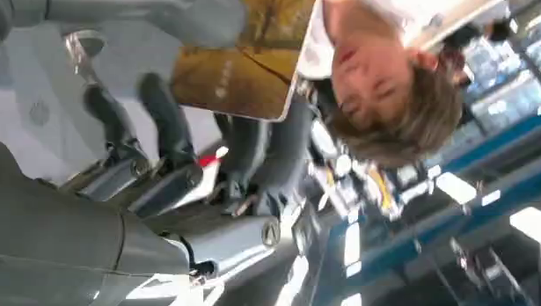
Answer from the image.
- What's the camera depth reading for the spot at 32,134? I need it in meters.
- 1.34 metres
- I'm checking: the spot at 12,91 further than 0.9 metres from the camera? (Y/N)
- Y
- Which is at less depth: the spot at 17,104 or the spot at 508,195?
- the spot at 17,104
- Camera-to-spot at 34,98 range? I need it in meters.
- 1.32 metres
